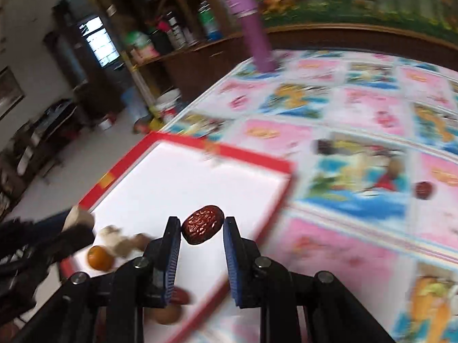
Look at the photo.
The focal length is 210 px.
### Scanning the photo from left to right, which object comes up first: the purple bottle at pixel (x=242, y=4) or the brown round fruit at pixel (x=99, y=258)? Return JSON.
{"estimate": "the brown round fruit"}

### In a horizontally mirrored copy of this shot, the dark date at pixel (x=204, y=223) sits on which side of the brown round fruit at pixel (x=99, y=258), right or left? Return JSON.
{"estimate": "left"}

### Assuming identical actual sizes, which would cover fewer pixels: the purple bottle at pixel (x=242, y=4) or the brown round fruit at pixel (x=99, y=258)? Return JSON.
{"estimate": "the purple bottle"}

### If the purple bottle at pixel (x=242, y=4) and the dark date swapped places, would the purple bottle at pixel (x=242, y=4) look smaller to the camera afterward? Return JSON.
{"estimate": "no"}

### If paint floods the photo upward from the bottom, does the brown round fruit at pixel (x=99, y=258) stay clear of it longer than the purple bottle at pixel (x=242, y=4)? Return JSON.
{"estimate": "no"}

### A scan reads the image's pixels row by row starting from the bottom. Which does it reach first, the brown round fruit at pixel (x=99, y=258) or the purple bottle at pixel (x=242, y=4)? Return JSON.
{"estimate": "the brown round fruit"}

